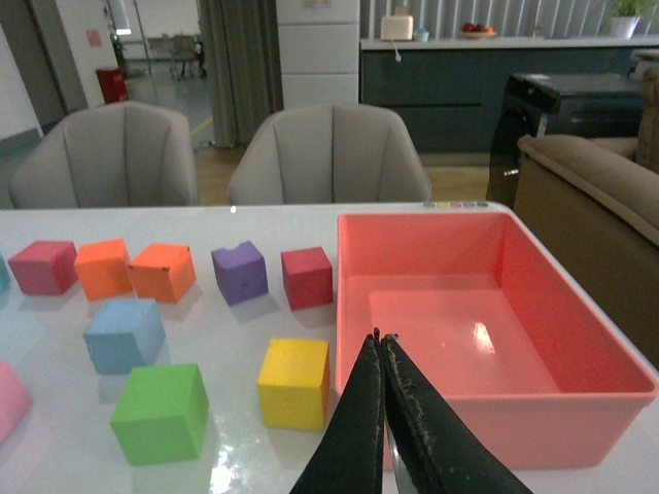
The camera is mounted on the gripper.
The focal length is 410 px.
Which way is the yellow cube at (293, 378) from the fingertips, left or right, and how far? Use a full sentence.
With respect to the gripper tips, the lateral displacement of the yellow cube at (293, 378) is 4.2 cm to the left.
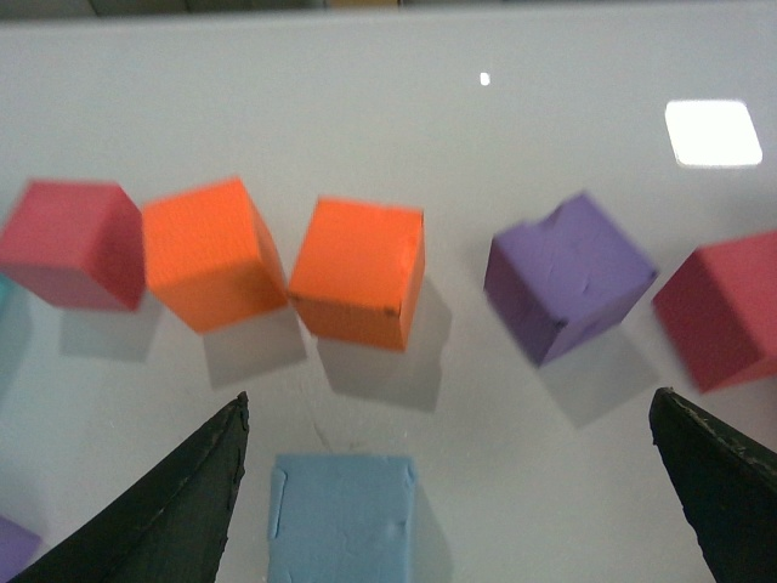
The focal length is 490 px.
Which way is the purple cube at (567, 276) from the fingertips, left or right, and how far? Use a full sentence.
With respect to the gripper tips, the lateral displacement of the purple cube at (567, 276) is 7.7 cm to the right.
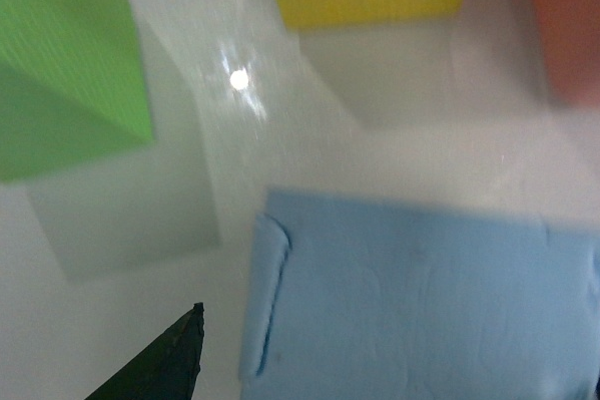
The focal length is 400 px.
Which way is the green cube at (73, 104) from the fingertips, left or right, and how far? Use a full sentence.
With respect to the gripper tips, the lateral displacement of the green cube at (73, 104) is 7.8 cm to the left.
